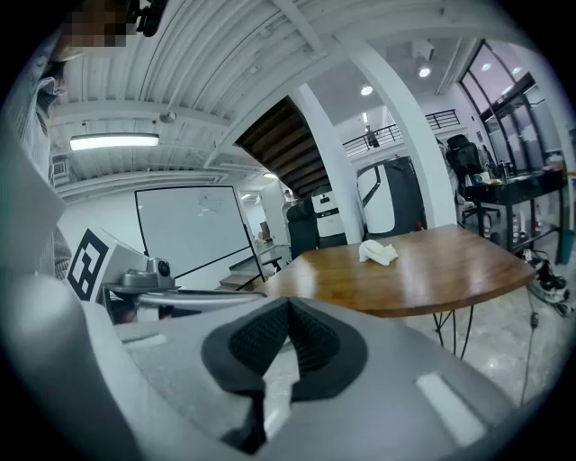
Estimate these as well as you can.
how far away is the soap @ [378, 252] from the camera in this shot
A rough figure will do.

about 48 cm

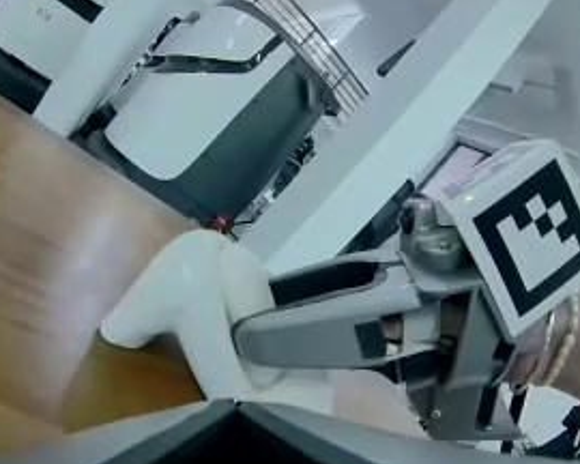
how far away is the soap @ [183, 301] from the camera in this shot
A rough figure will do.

about 17 cm

